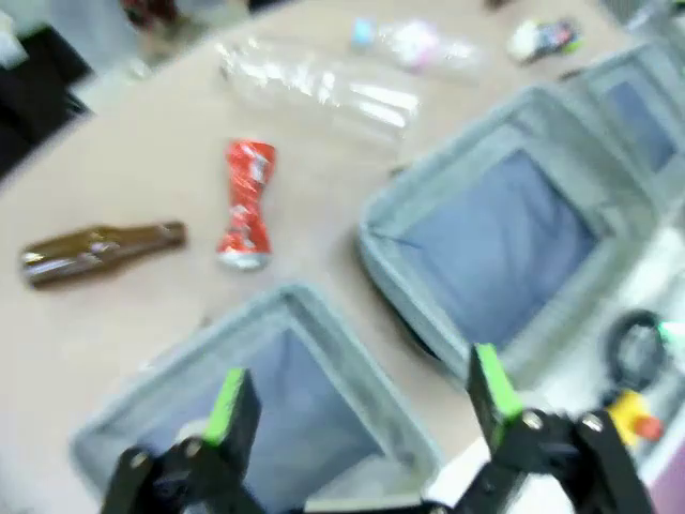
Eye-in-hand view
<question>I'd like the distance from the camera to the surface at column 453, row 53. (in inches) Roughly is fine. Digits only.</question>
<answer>17</answer>
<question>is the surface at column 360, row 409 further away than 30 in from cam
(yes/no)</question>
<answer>No</answer>
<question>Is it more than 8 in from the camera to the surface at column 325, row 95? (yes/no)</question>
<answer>Yes</answer>
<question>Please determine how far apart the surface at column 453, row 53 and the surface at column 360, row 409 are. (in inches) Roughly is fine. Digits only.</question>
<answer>17</answer>
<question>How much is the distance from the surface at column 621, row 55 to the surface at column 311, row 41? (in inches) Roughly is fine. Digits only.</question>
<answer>19</answer>
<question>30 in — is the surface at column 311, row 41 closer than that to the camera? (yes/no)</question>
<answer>Yes</answer>
